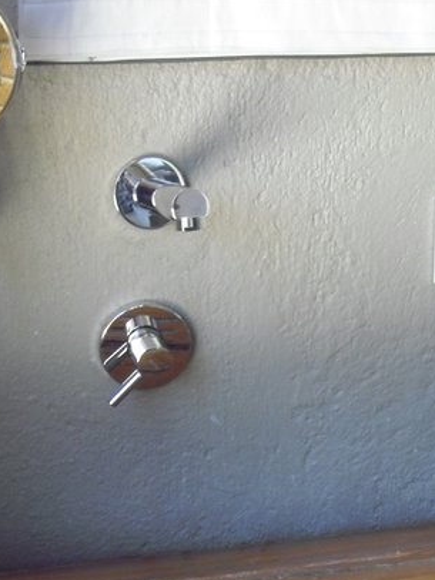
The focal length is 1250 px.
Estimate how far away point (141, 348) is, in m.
1.493
